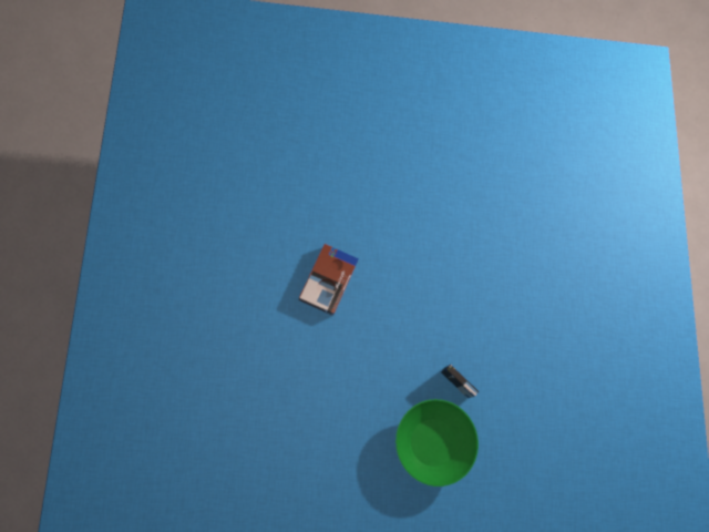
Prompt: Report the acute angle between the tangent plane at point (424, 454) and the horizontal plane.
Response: About 0 deg.

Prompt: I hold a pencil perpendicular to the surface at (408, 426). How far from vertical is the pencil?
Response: About 43 deg.

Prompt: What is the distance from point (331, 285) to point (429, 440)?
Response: About 25.6 centimeters.

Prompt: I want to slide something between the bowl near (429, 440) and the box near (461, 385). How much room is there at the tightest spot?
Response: About 2.4 centimeters.

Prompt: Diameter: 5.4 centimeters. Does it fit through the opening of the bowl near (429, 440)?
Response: Yes.

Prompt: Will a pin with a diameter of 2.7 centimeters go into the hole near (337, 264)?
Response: No.

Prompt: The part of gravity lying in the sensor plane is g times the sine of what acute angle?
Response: About 17 deg.

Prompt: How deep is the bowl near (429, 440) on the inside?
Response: About 2.4 centimeters.

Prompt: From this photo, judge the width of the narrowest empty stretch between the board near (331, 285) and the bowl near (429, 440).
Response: About 16.9 centimeters.

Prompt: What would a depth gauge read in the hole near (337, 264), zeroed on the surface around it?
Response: About 0.4 centimeters.

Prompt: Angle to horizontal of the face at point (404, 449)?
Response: About 44 deg.

